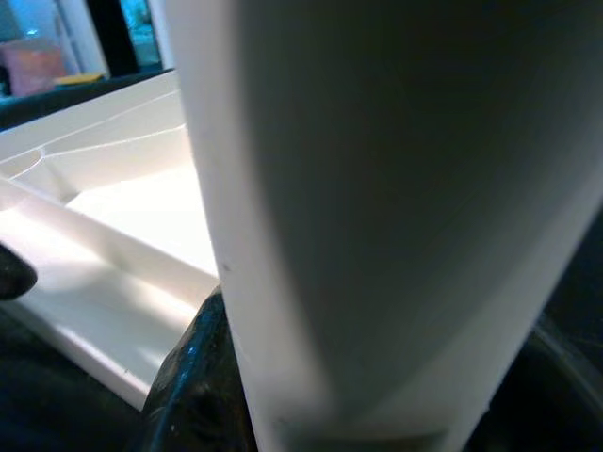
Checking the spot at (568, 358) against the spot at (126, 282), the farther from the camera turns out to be the spot at (126, 282).
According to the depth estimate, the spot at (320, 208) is 5 cm from the camera.
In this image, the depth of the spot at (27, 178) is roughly 23 cm.
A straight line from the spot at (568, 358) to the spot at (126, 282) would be 17 cm long.
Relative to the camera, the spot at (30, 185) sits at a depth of 23 cm.
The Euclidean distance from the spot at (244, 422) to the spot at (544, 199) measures 6 cm.
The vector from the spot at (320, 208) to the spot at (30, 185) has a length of 25 cm.
